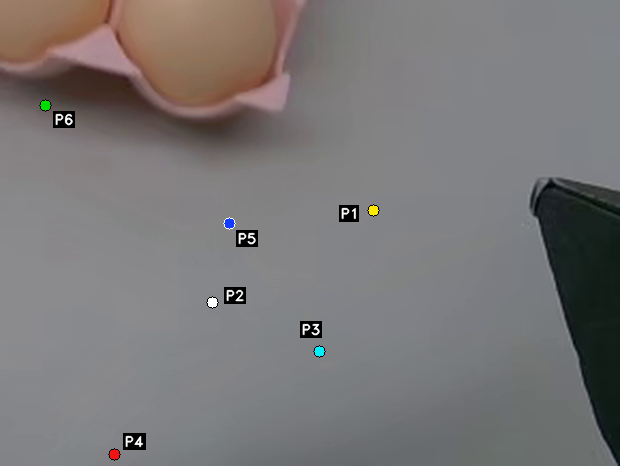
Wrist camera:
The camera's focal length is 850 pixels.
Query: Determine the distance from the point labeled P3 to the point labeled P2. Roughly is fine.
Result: 1 in.
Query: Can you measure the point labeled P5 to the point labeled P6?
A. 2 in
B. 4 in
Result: A.
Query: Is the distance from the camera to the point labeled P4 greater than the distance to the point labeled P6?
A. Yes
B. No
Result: B.
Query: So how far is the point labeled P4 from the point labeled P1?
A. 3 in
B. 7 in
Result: A.
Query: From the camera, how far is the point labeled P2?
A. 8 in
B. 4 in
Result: A.
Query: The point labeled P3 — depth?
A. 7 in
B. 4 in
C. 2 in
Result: A.
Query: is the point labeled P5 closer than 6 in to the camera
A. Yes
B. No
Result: B.
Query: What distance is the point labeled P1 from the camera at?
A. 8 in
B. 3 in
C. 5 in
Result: A.
